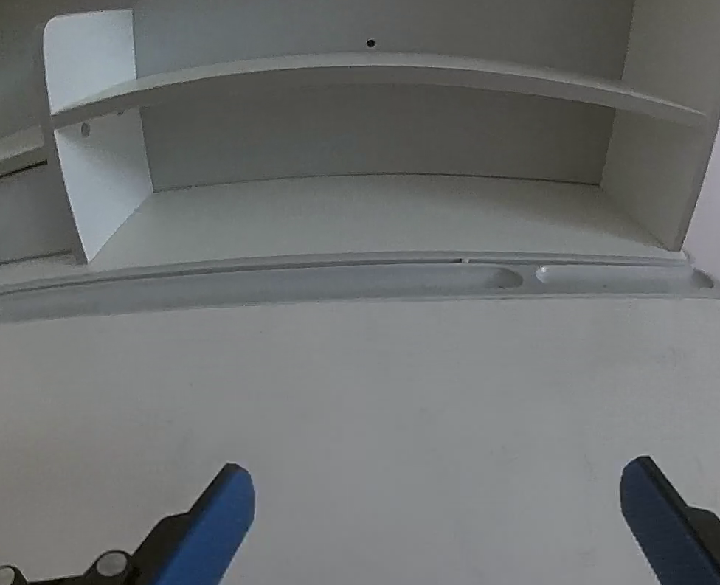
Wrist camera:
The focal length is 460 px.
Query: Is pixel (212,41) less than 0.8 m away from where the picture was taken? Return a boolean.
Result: True
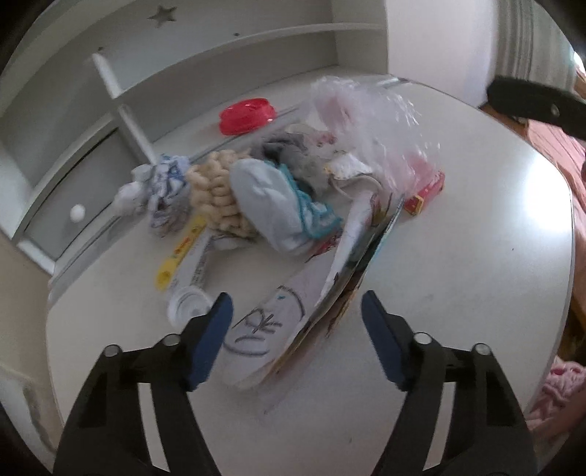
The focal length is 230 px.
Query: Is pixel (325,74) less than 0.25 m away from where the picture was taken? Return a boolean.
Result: False
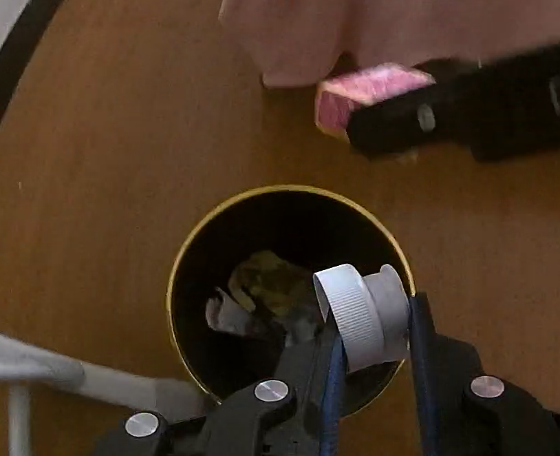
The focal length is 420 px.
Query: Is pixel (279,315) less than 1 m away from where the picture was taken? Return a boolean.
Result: True
